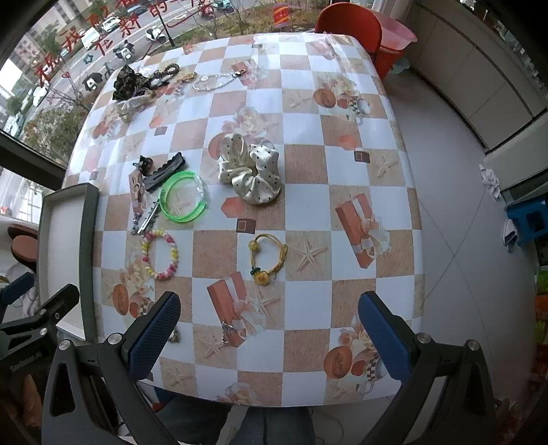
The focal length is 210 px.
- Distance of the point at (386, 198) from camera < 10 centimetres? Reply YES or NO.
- NO.
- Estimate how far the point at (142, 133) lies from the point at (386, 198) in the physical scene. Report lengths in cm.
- Best guess: 44.7 centimetres.
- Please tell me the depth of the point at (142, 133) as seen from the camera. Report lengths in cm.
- Its depth is about 32.4 centimetres.
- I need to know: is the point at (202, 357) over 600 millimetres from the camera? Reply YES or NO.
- NO.
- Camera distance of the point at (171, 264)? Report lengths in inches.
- I'd say 11.0 inches.
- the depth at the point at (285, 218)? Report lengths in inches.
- The point at (285, 218) sits about 11.1 inches away.
